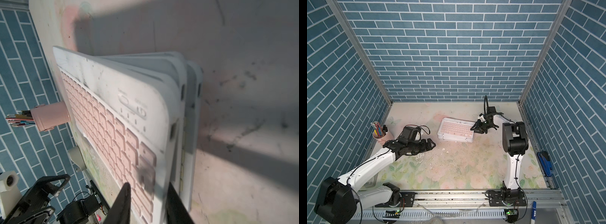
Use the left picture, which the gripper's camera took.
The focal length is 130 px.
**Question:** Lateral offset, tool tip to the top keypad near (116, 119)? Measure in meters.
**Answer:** Left: 0.023 meters.

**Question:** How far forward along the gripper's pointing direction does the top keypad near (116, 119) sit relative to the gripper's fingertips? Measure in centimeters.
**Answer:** 2.7 centimeters.

